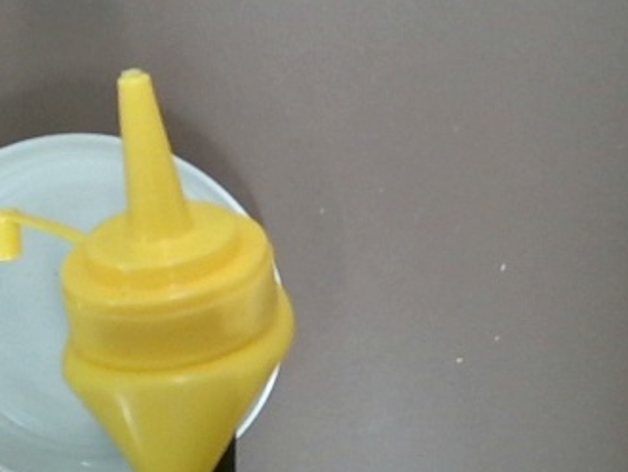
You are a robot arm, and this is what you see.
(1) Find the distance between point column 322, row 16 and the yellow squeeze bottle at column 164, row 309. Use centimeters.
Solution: 26.4 centimeters.
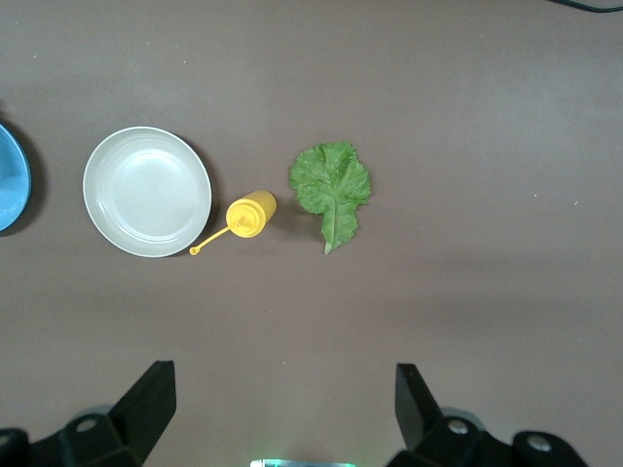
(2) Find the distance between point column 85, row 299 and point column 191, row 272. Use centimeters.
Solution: 19.2 centimeters.
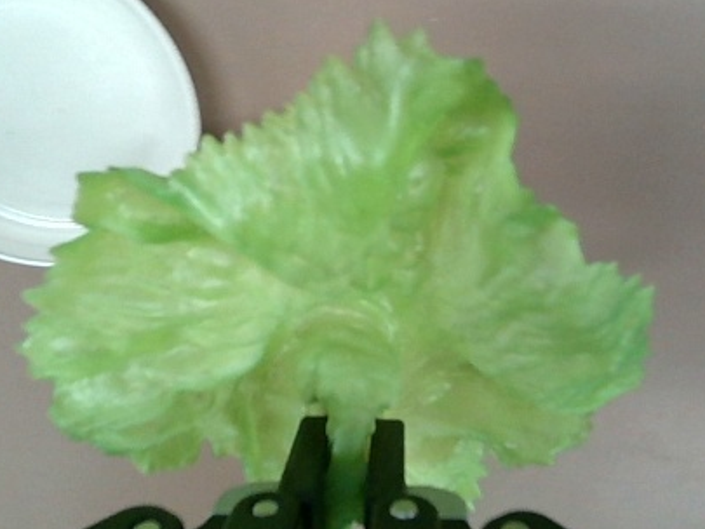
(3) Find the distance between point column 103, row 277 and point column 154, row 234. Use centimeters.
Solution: 1.6 centimeters.
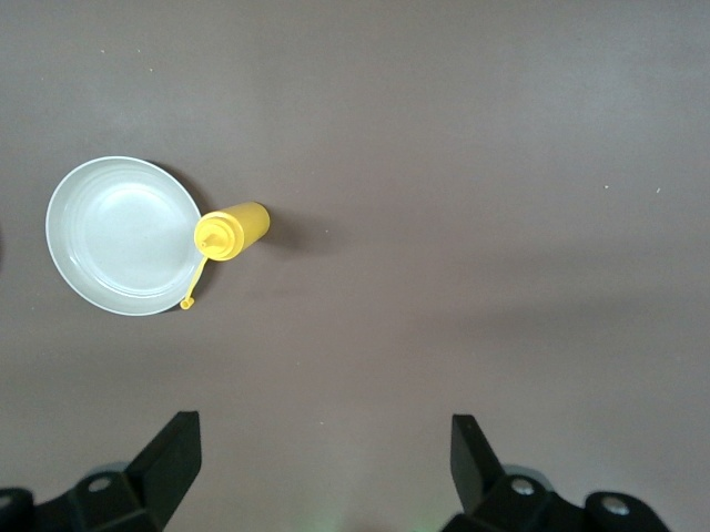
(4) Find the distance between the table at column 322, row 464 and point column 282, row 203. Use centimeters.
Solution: 37.8 centimeters.
